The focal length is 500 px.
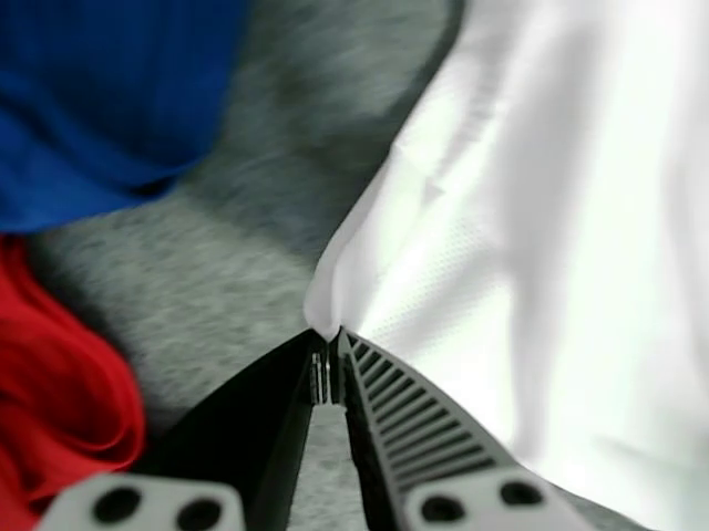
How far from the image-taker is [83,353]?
0.14m

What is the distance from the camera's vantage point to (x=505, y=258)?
0.13m

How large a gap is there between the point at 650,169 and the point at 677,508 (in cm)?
11.5

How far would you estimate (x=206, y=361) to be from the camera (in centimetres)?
15.1

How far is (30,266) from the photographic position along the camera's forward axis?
13.8cm

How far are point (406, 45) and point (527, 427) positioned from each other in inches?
4.42

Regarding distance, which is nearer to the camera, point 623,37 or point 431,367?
point 623,37

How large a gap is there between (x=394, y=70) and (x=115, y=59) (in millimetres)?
61

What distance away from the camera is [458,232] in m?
0.13

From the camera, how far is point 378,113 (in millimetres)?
117

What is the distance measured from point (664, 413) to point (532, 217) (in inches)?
3.04

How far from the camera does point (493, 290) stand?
0.13 m

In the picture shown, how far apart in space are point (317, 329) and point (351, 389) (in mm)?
28

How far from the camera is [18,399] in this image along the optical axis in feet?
0.48

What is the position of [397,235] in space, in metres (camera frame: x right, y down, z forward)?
(0.011, -0.008, 0.128)

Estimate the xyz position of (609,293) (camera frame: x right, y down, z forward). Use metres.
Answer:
(0.068, 0.007, 0.133)

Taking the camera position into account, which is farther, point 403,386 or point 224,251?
point 224,251

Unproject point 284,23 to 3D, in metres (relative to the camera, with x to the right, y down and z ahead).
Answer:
(-0.015, -0.053, 0.110)

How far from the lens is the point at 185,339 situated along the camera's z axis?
14.8cm

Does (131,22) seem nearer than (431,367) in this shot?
Yes
